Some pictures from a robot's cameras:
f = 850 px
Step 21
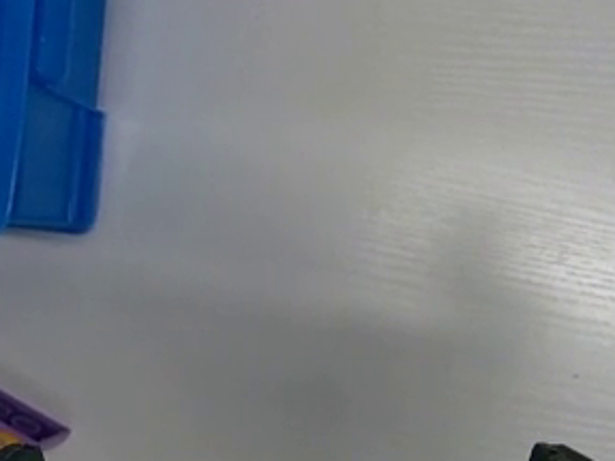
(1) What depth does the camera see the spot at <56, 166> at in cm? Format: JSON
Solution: {"result_cm": 34.8}
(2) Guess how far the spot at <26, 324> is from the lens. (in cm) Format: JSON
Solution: {"result_cm": 38.9}
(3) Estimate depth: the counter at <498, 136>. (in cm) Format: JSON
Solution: {"result_cm": 35.2}
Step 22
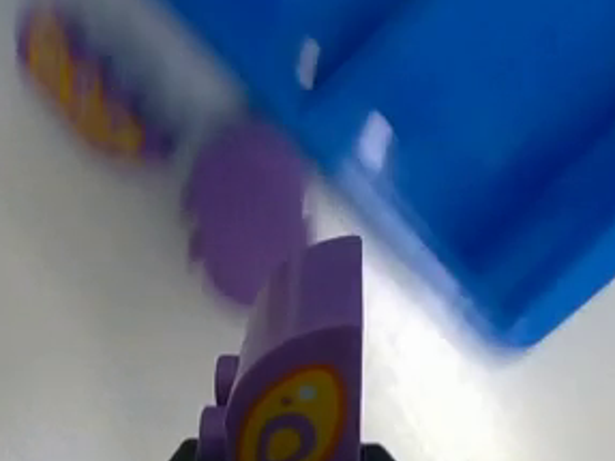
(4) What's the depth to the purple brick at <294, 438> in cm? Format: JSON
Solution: {"result_cm": 11.7}
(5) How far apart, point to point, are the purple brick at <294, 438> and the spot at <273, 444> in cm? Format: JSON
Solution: {"result_cm": 0.3}
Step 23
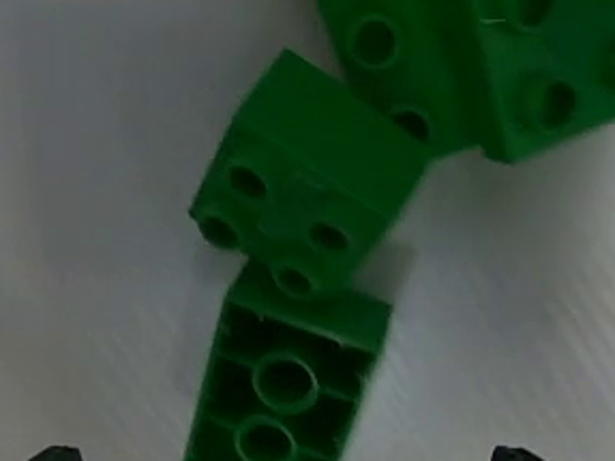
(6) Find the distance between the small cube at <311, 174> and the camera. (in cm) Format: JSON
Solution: {"result_cm": 13.6}
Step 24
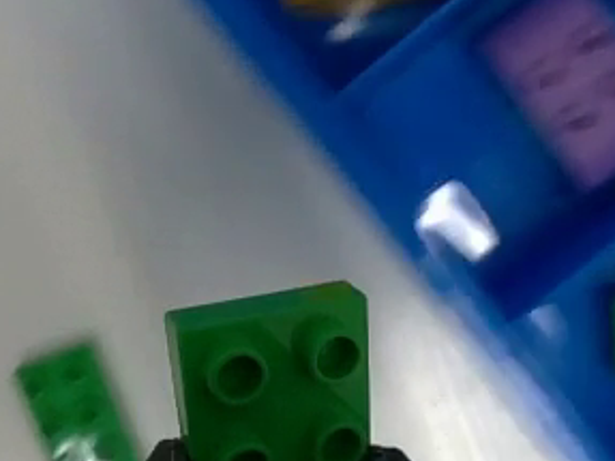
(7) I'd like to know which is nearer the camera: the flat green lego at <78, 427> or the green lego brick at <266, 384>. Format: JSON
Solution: {"result": "green lego brick"}
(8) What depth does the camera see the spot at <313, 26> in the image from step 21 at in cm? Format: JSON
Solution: {"result_cm": 36.8}
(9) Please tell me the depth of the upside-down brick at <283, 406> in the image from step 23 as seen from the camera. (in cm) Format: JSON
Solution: {"result_cm": 16.2}
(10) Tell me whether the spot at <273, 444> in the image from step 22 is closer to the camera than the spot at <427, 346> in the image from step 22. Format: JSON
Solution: {"result": true}
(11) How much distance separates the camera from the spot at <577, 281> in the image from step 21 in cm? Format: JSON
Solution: {"result_cm": 34.4}
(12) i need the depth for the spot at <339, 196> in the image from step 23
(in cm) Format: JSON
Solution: {"result_cm": 13.7}
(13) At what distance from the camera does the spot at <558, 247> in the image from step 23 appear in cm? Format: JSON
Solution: {"result_cm": 16.4}
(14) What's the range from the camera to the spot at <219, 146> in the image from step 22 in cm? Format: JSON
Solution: {"result_cm": 27.2}
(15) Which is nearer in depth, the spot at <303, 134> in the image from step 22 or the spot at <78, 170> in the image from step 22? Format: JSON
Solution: {"result": "spot at <303, 134> in the image from step 22"}
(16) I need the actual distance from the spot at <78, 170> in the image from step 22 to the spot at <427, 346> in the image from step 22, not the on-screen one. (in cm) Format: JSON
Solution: {"result_cm": 14.0}
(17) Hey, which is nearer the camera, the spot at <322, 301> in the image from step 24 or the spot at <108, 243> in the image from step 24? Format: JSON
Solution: {"result": "spot at <322, 301> in the image from step 24"}
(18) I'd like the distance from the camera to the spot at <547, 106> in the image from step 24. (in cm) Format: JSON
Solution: {"result_cm": 25.5}
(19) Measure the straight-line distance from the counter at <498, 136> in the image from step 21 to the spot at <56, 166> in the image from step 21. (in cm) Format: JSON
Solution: {"result_cm": 18.0}
